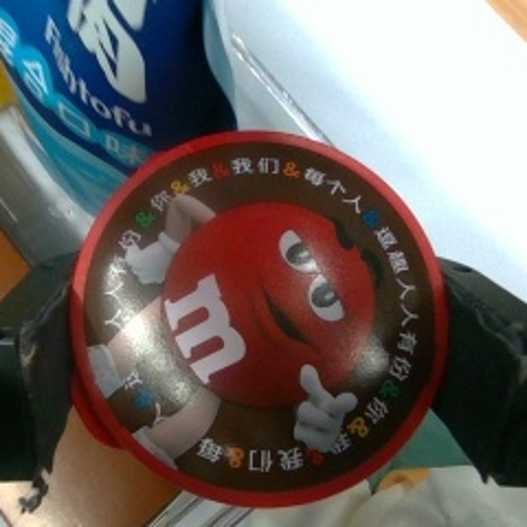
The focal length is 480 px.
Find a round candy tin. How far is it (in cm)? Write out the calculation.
Pixel: (260, 301)
Edges: (73, 319), (444, 319)
Apparent span = 444 - 73 = 371 px
True span ≈ 6.5 cm
Distance = focal length × true span / apparent span = 480 × 6.5 / 371 = 8.4 cm
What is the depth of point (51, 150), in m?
0.162
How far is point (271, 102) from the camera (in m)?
0.245
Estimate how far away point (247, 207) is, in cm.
8.5
